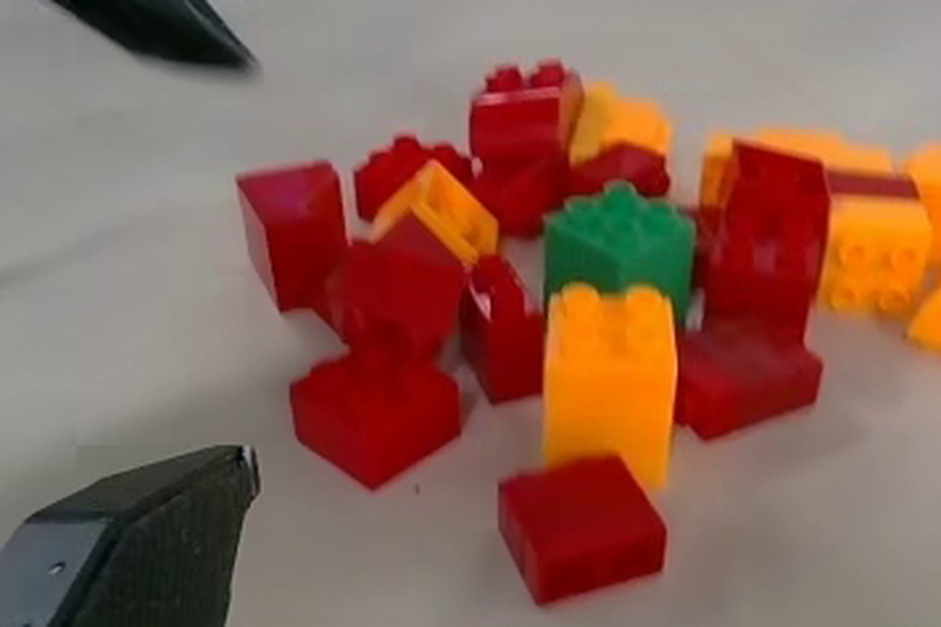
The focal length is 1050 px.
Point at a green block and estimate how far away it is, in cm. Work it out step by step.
Position in the image: (620, 248)
Endpoints: (543, 234), (693, 261)
Size in pixels = √((693 − 543)² + (261 − 234)²) = 152 px
Physical size ≈ 4.4 cm
Distance = focal length × physical size / size in pixels = 1050 × 4.4 / 152 = 30.4 cm
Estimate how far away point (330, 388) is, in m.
0.261
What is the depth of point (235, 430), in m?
0.288
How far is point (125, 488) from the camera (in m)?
0.085
